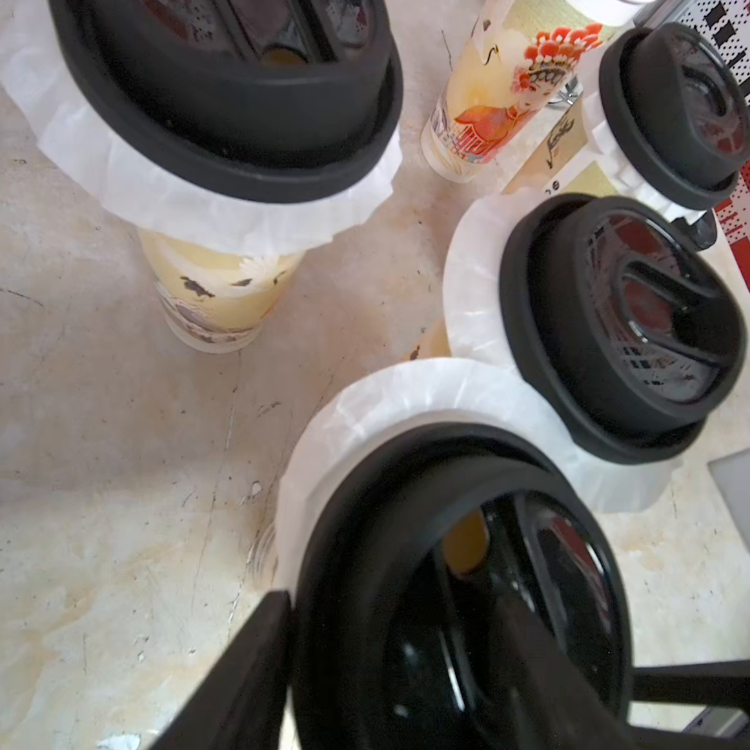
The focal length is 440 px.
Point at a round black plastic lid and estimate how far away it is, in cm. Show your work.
Position in the image: (672, 95)
Edge pixels: (631, 30), (725, 198)
Apparent size = √((725 − 631)² + (198 − 30)²) = 193 px
Actual size ≈ 8.6 cm
Distance from the camera = focal length × actual size / apparent size = 440 × 8.6 / 193 = 19.6 cm
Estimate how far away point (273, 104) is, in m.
0.096
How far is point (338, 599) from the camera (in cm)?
8.2
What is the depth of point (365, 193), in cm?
12.7
